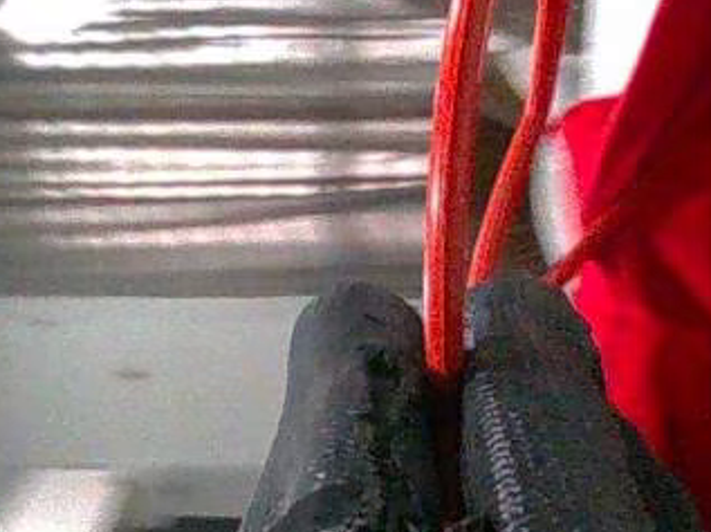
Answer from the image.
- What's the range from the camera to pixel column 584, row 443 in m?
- Around 0.067 m.
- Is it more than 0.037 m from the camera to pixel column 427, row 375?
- yes
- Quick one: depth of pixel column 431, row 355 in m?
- Somewhere near 0.081 m.
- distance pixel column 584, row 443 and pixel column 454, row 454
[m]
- Estimated: 0.013 m.
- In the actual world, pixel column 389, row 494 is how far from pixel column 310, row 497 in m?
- Roughly 0.006 m in a straight line.
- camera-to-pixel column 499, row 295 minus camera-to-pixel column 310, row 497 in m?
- 0.021 m.
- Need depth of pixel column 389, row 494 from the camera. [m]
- Roughly 0.065 m from the viewpoint.
